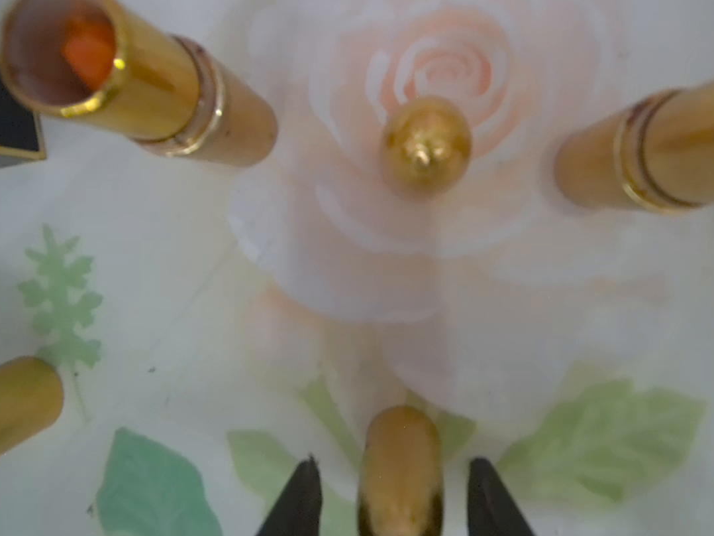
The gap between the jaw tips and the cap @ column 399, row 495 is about 1.0 cm.
